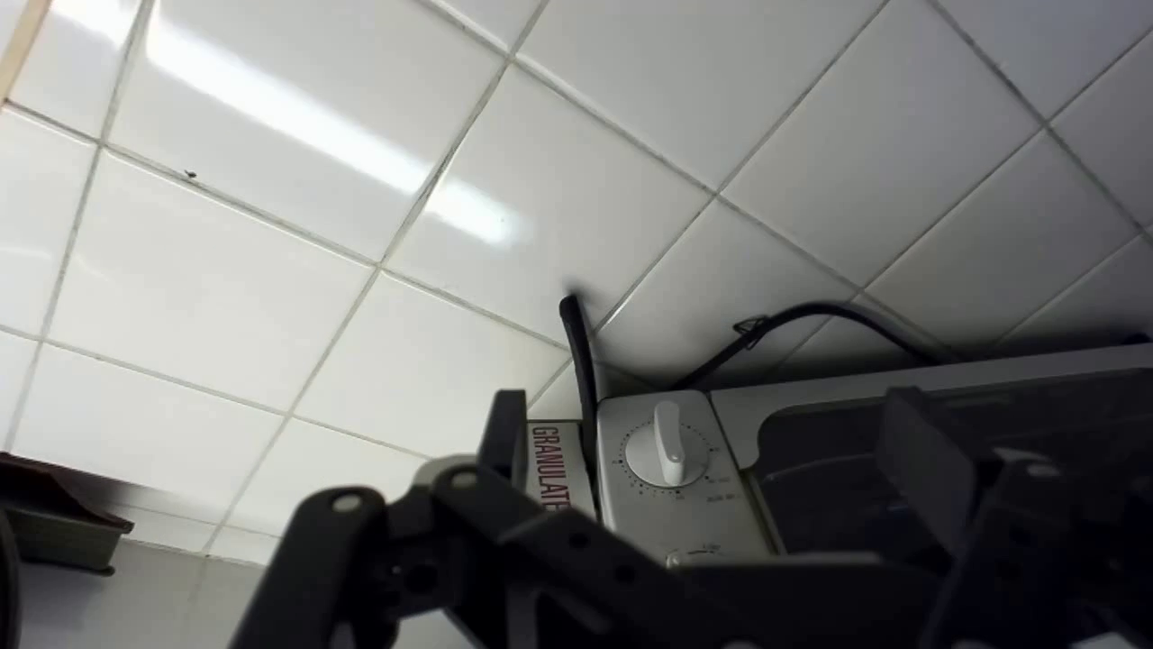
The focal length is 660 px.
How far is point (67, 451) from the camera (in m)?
0.360
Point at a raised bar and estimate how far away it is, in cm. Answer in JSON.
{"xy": [667, 434], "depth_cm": 30.7}
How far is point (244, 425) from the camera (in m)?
0.364
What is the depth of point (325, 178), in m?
0.279
